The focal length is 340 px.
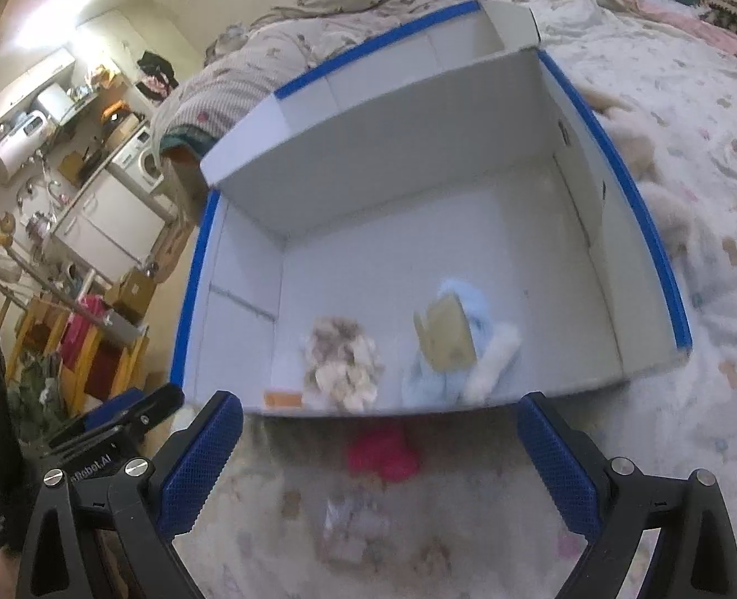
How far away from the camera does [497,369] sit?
0.676ft

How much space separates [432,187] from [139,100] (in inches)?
131.46

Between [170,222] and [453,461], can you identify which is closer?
[453,461]

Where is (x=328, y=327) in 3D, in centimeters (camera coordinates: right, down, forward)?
(-3.4, 2.4, 28.7)

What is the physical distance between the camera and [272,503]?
0.26 m

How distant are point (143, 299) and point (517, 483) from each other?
2332 millimetres

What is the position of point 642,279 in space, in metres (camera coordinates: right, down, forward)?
(0.137, -0.010, 0.130)

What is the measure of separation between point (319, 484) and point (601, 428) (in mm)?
225

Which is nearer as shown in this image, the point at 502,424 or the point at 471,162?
the point at 502,424

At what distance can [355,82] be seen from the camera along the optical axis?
16.62 inches

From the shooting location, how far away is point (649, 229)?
0.11 meters

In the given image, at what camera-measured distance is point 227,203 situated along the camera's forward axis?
1.107ft

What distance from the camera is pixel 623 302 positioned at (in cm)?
17.4

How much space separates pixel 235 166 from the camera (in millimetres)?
365

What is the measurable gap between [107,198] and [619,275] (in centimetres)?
298.2

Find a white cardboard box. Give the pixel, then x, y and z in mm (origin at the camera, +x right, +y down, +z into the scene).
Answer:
(427, 249), at (55, -46, 309)

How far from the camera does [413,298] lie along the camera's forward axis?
0.973 feet

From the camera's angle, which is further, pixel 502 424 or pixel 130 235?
pixel 130 235
